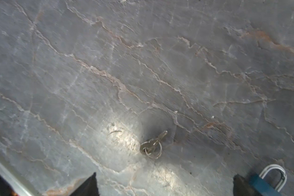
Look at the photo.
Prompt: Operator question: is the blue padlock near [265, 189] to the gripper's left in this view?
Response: no

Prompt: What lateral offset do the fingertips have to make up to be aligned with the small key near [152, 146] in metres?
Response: 0.011 m to the left

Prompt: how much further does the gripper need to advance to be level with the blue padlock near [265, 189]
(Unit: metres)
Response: approx. 0.022 m

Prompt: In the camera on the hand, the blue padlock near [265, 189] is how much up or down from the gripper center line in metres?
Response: 0.038 m down

